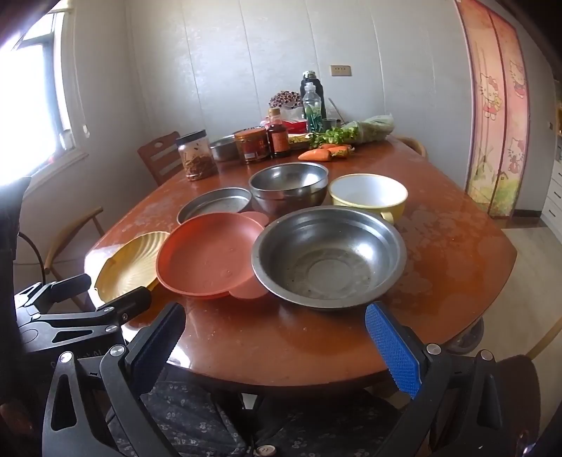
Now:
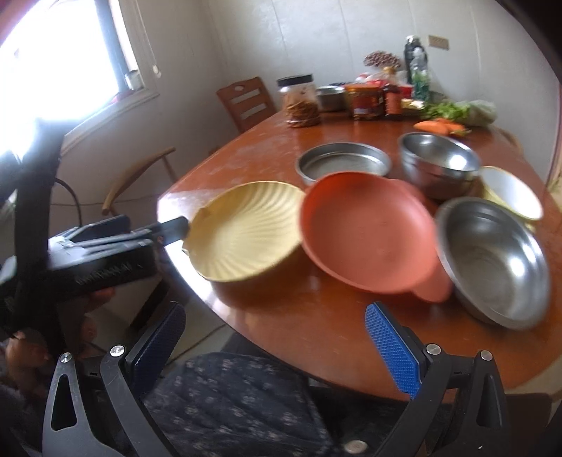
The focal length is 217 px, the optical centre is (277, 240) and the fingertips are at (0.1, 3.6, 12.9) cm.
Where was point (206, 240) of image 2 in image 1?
[112, 282]
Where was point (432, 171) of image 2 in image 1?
[276, 196]
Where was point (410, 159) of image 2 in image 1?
[257, 192]
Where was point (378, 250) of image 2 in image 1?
[222, 271]
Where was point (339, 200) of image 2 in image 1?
[197, 239]
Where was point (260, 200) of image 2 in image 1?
[149, 248]
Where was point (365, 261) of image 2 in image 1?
[209, 281]
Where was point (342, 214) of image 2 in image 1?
[199, 249]
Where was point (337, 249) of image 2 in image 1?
[191, 276]
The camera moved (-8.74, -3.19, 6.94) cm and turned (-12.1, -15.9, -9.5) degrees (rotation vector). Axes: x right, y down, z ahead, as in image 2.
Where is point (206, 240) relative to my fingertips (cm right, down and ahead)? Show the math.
Match in image 1: (112, 282)
Lens distortion: too large to triangulate
Estimated depth ≈ 24.7 cm
Right of the camera ≈ -8.3 cm
Down from the camera ≈ 0.0 cm
Offset = (right, down, depth) - fingertips = (-8.3, 0.0, 24.7) - (0.1, 3.6, 12.9) = (-8.4, -3.6, 11.8) cm
If I closed now, would that point be between the fingertips? no
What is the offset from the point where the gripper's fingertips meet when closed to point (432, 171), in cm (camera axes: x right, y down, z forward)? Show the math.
Match in image 1: (276, 196)
Lens distortion: too large to triangulate
Estimated depth ≈ 18.2 cm
Right of the camera ≈ 16.8 cm
Down from the camera ≈ -7.5 cm
Offset = (right, down, depth) - fingertips = (16.8, -7.5, 18.2) - (0.1, 3.6, 12.9) = (16.7, -11.1, 5.3) cm
If I closed now, would that point be between the fingertips? no
